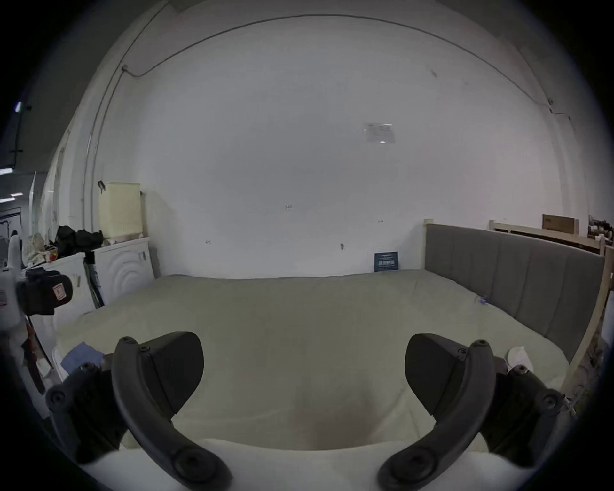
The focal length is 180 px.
How much deeper does the point at (396, 256) sit in the image than the point at (304, 342), in cm?
roughly 66.7 centimeters
camera distance: the point at (301, 275) less than the point at (358, 288)? True or false?
false
Camera-to-point at (337, 229) range, in cm?
roughly 118.2 centimeters
How far away from the viewer does the point at (329, 97) sit, in cm?
roughly 103.4 centimeters
What distance separates the point at (354, 196) from the camera, in cm?
roughly 114.4 centimeters
